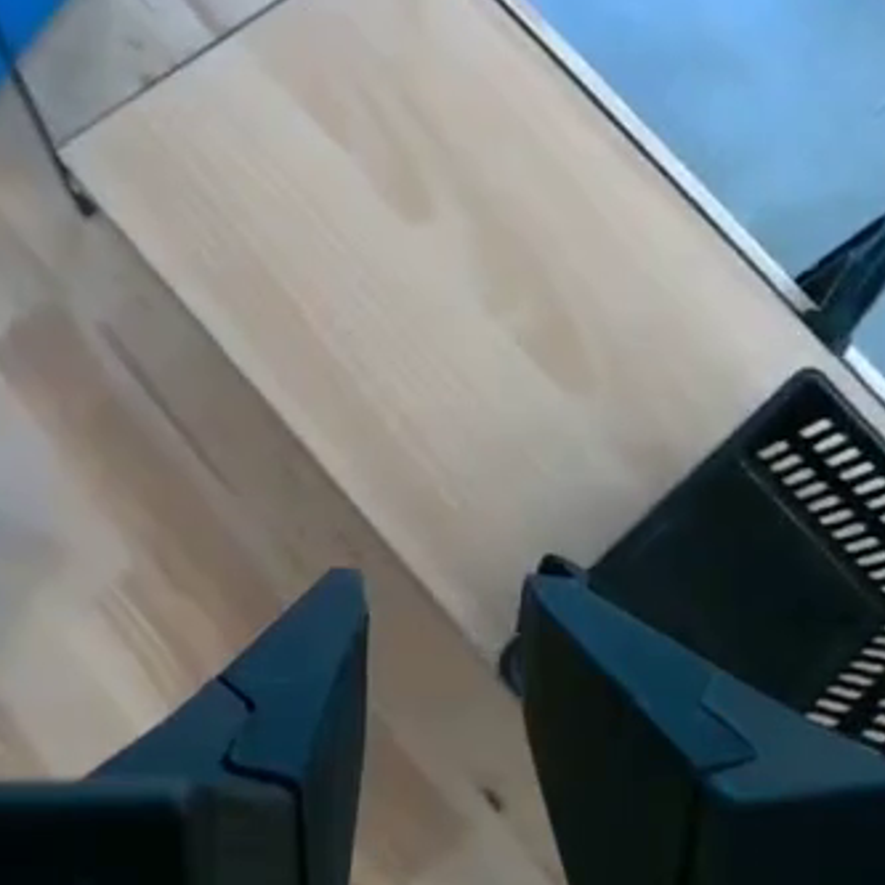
distance left right from fingers to the black basket near (819,572)?
A. right by 17 centimetres
B. left by 17 centimetres
Answer:
A
